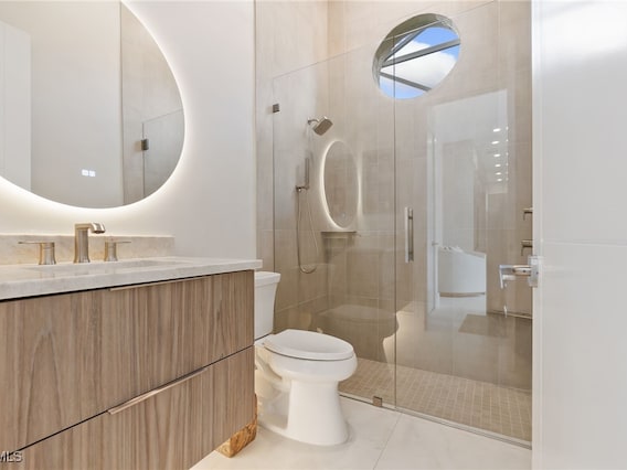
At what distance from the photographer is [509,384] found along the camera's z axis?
206 cm

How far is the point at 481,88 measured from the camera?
2.13m

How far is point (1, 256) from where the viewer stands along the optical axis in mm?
1068

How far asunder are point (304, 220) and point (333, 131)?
0.65m

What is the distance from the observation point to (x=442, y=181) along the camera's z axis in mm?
2169

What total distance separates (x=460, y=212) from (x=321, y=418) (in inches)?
55.8

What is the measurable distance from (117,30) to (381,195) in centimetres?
164

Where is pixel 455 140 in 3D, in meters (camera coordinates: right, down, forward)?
(0.87, -0.58, 2.15)

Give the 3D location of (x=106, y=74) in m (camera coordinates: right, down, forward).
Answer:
(-0.87, -0.68, 1.40)

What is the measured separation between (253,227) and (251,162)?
42cm

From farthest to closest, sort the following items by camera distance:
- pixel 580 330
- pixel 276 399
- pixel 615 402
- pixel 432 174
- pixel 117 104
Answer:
pixel 432 174 → pixel 276 399 → pixel 117 104 → pixel 580 330 → pixel 615 402

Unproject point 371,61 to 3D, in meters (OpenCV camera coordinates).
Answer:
(0.39, -1.18, 2.34)

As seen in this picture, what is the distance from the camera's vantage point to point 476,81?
7.06 ft

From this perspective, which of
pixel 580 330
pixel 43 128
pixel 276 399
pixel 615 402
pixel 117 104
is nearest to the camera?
pixel 615 402

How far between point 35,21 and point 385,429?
2273mm

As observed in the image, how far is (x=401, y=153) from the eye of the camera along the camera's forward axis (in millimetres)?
2245

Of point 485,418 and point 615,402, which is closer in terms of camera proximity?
point 615,402

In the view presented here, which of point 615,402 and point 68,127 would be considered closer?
point 615,402

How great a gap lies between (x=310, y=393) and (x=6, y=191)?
143 centimetres

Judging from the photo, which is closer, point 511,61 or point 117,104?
point 117,104

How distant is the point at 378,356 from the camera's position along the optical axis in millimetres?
2264

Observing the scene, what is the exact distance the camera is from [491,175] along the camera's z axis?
2073 millimetres

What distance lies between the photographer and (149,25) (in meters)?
1.55
